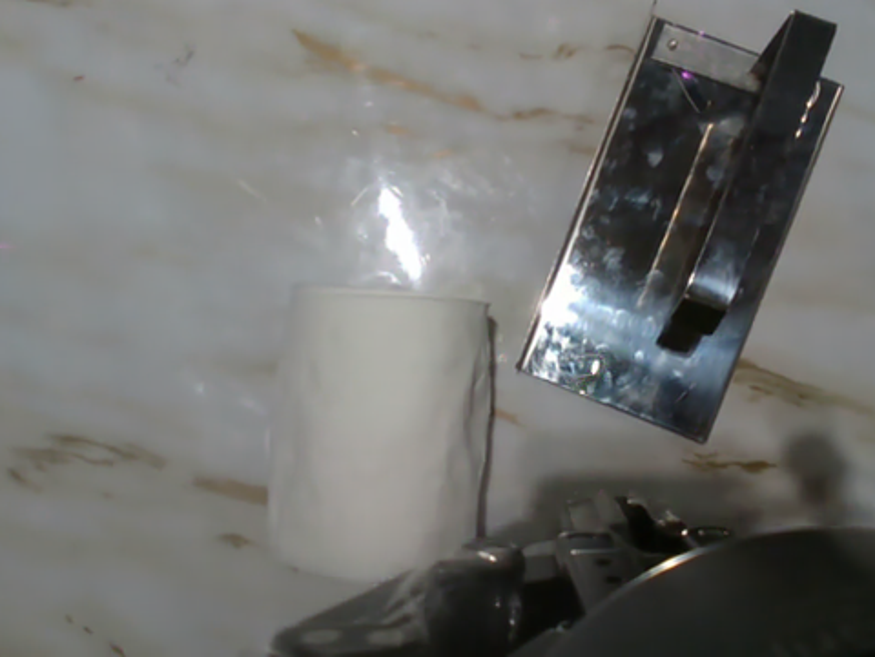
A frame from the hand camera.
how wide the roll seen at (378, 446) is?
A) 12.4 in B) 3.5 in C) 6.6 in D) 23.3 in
B
